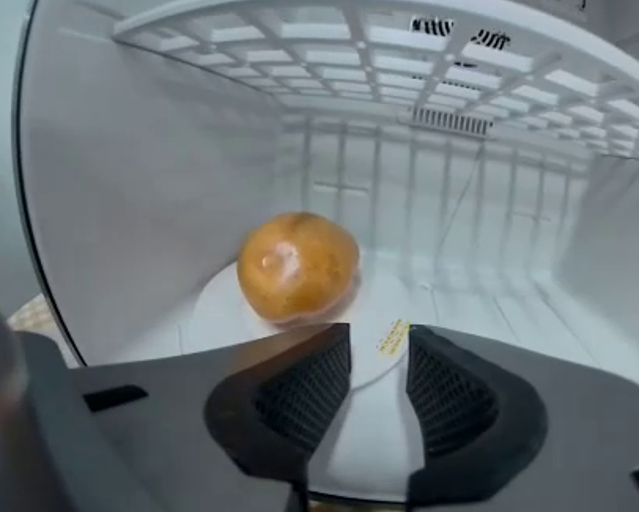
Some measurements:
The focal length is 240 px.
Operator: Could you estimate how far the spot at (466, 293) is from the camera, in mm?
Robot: Somewhere near 210 mm.
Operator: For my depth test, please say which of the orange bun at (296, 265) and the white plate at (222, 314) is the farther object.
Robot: The white plate lies farther out.
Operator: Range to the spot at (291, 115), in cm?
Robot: Maybe 22.7 cm.
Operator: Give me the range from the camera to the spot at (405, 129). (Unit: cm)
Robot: The spot at (405, 129) sits about 20.3 cm away.
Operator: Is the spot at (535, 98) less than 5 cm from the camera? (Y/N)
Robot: N
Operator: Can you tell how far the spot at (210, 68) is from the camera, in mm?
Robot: Looks like 124 mm.
